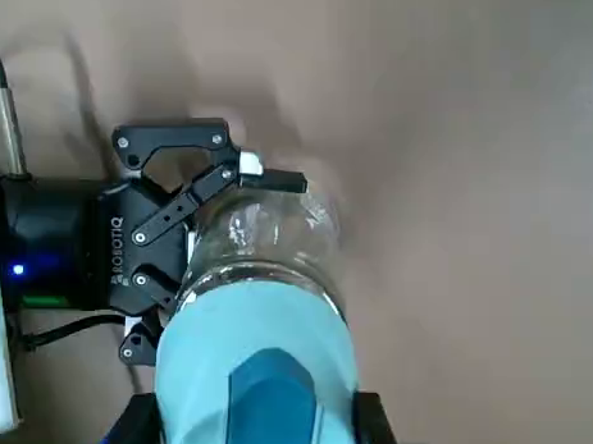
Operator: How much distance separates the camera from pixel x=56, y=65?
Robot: About 29.6 centimeters.
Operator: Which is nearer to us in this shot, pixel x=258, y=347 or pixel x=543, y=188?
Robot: It looks like pixel x=258, y=347 is nearer.
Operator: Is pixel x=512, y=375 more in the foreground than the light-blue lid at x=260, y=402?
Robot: Nope
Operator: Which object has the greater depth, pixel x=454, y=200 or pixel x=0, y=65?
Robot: Pixel x=454, y=200.
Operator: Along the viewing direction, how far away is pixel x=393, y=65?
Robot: Pixel x=393, y=65 sits about 29.9 centimeters away.
